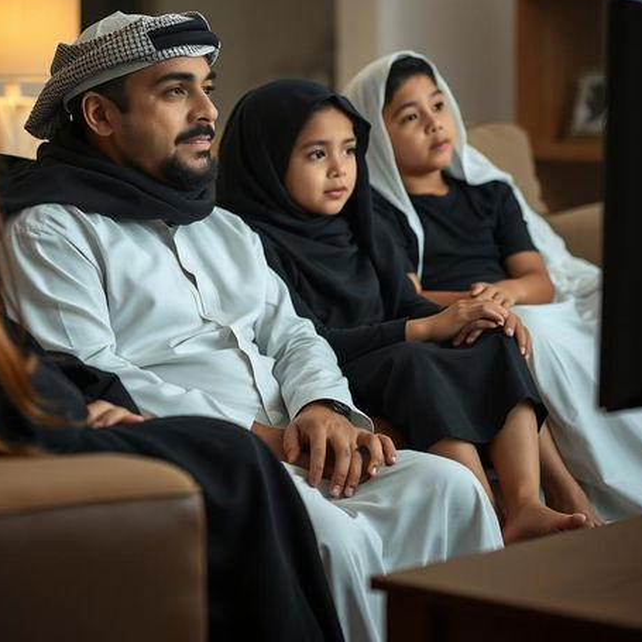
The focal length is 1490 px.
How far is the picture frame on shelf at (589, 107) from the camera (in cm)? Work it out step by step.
Endpoints: (591, 70), (586, 137)
Physical span ≈ 27.1 cm
Span in the image = √((591 - 586)² + (137 - 70)²) = 67 px
Distance from the camera = focal length × physical span / span in the image = 1490 × 27.1 / 67 = 602.7 cm
